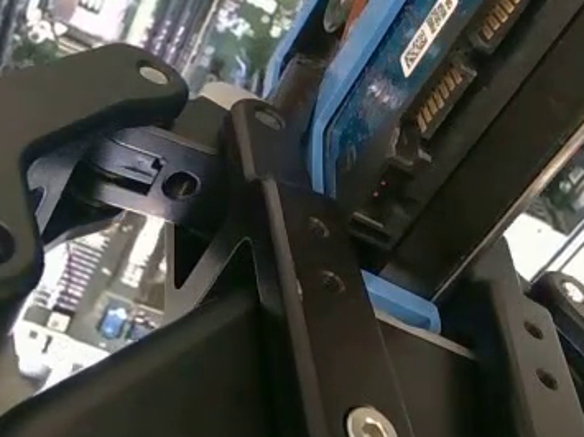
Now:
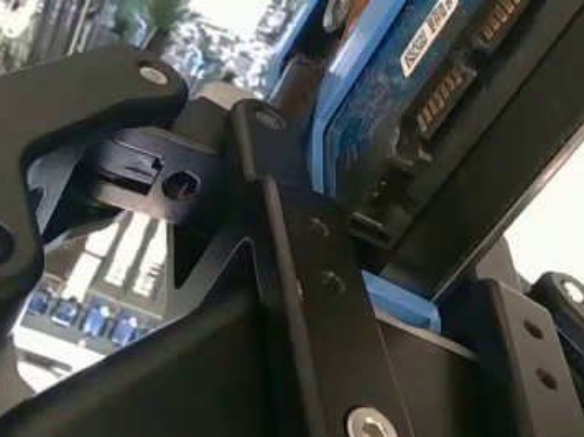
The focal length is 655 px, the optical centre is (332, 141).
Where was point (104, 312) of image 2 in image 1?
hidden
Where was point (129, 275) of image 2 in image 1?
hidden
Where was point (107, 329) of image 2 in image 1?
hidden
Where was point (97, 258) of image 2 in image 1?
hidden
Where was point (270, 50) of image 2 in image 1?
hidden
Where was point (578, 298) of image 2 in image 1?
on the gripper
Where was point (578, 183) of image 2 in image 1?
out of view
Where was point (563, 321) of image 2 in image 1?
on the gripper
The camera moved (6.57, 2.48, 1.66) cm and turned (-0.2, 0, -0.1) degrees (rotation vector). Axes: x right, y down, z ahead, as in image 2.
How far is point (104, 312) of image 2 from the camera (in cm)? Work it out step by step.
Match in image 1: hidden, so can't triangulate
Depth by eye ~ 43.6 cm
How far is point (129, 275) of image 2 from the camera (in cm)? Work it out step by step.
Match in image 1: hidden, so can't triangulate
Depth by eye ~ 46.6 cm
